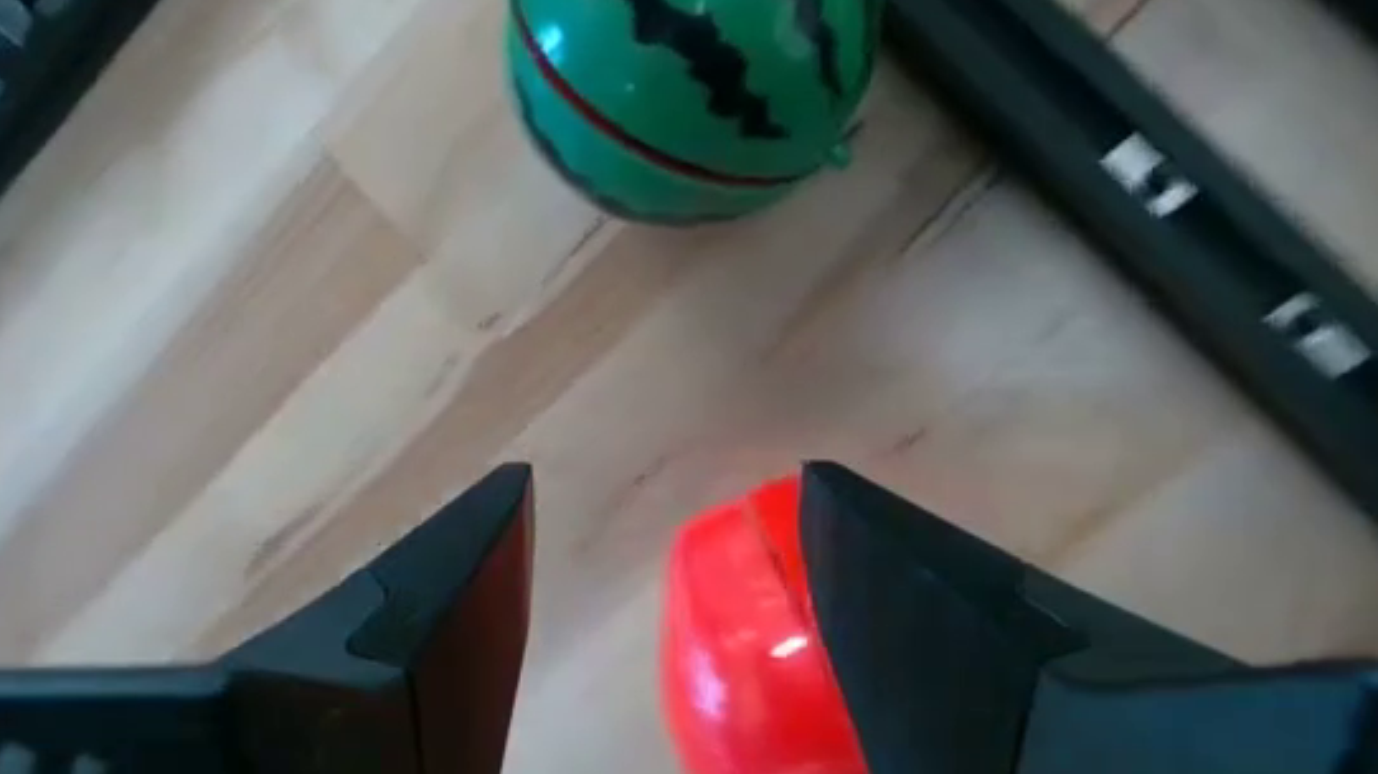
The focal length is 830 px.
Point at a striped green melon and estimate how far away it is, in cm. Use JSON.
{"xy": [696, 52], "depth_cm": 11.5}
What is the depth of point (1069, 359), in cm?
15.6
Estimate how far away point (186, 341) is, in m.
0.208
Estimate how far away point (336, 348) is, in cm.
19.7
